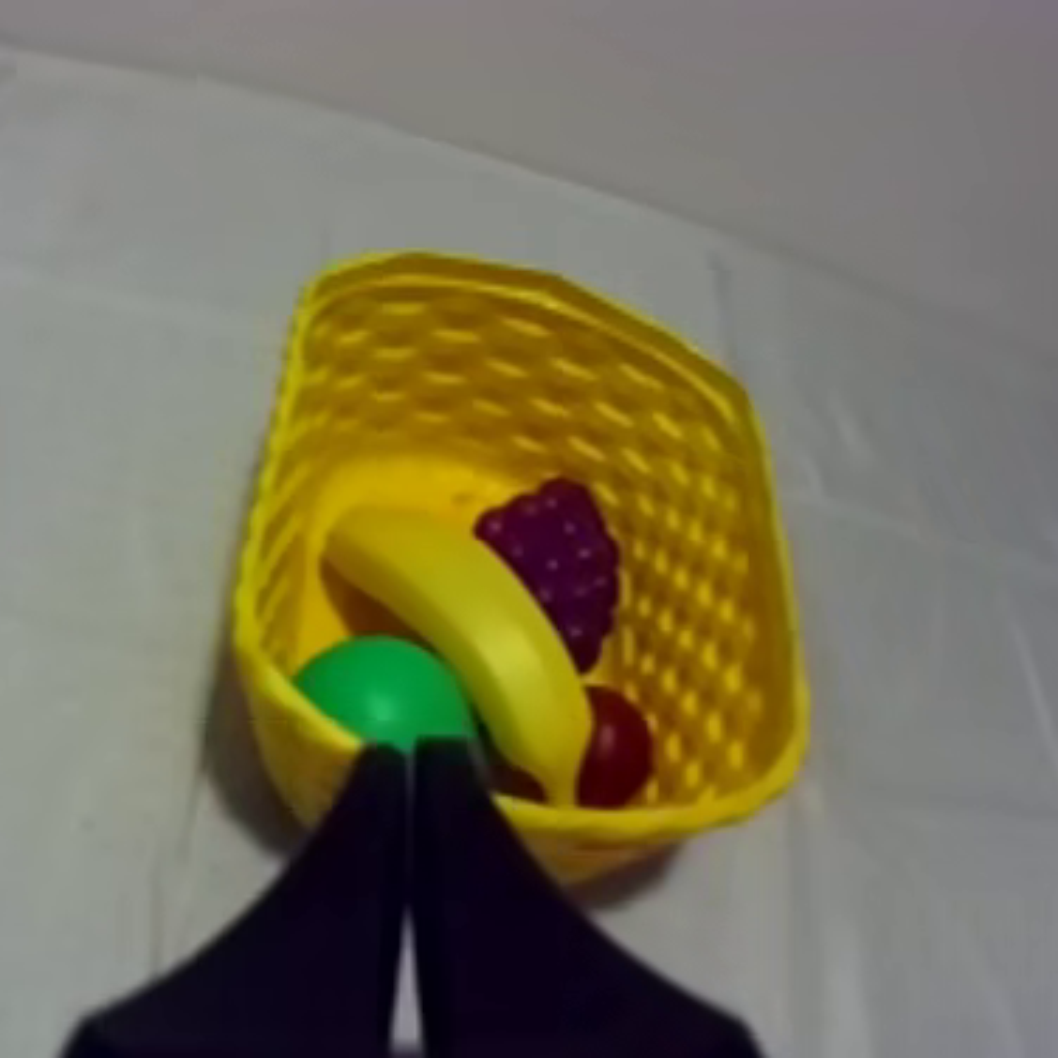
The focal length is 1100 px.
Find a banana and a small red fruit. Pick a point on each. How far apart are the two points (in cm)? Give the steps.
Banana: pixel (462, 606), depth ≈ 34.8 cm
Small red fruit: pixel (614, 749), depth ≈ 36.5 cm
Gap across the image ≈ 7.2 cm
Depth gap = 36.5 - 34.8 = 1.7 cm
Distance = √(gap across the image² + depth gap²) = √(7.2² + 1.7²) = 7.4 cm
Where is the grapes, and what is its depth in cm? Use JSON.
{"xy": [555, 550], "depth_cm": 40.2}
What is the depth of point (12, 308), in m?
0.457
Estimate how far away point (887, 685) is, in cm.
47.6
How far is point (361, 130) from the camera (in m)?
0.610
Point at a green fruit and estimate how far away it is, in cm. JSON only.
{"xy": [381, 696], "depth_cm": 32.3}
